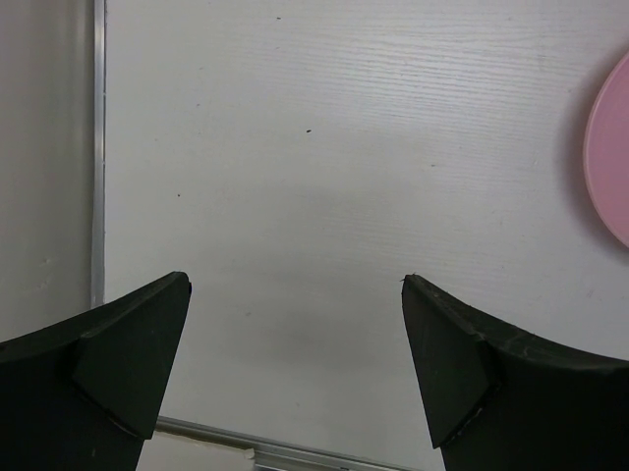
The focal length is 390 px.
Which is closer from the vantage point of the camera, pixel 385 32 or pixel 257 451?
pixel 385 32

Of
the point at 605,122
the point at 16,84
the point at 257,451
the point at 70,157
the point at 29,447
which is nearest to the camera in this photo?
the point at 29,447

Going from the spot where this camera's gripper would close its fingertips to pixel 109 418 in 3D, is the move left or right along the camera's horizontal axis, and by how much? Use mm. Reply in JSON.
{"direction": "left", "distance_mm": 43}

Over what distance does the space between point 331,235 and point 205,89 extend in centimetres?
17.1

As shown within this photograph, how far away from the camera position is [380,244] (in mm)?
342

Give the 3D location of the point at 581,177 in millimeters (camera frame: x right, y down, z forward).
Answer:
(221, -50, 307)

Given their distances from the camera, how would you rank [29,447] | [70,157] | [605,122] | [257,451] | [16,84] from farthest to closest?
[257,451], [70,157], [16,84], [605,122], [29,447]

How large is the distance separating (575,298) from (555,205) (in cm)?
8.3

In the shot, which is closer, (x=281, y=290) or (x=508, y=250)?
(x=508, y=250)

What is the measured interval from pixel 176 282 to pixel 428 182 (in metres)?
0.247

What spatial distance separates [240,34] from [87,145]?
0.184 metres

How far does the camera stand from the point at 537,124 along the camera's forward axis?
0.304m

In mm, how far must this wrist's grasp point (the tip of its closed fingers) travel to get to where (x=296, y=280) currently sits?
212

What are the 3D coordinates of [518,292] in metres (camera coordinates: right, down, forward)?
(0.183, 0.046, 0.331)

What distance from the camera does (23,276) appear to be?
14.16 inches

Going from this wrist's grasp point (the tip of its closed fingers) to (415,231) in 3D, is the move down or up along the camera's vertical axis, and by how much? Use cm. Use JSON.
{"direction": "up", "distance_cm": 2.4}

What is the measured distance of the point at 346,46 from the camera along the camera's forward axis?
1.036 ft

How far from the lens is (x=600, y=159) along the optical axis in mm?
296

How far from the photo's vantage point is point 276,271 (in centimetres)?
36.2

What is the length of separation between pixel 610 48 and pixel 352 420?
0.382 meters

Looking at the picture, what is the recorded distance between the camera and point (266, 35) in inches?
12.75

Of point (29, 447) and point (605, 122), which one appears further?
point (605, 122)

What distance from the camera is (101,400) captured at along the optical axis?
3.55 inches

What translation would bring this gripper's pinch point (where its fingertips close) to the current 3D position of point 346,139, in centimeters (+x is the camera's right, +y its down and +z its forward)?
(3.9, -10.2, 18.0)

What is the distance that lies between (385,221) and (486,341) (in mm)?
262

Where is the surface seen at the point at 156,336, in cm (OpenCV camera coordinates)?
(-4.8, 3.1, 12.2)

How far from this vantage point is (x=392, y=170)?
1.078 ft
